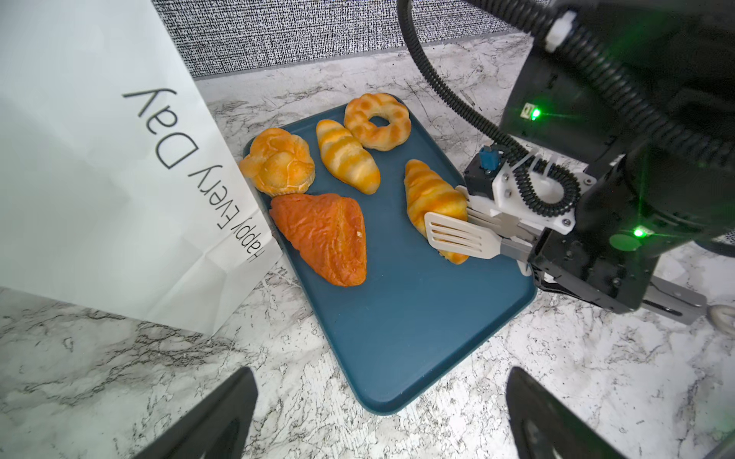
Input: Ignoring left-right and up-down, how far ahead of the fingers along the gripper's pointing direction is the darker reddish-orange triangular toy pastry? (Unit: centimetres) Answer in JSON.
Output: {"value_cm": 20.6}
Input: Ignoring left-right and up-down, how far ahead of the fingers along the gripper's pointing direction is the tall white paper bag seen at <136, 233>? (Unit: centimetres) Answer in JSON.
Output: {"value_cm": 7.0}
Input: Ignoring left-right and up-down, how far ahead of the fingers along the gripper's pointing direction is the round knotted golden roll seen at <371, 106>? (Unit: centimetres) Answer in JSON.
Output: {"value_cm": 38.3}
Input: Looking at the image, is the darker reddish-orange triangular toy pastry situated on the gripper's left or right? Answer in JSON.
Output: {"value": "left"}
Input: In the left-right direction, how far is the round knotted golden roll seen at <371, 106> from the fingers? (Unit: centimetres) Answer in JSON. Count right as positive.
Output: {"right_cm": -0.5}
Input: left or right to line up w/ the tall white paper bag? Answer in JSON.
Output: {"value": "left"}
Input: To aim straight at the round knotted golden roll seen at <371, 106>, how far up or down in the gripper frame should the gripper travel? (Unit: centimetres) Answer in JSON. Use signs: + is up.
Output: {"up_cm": 7.7}
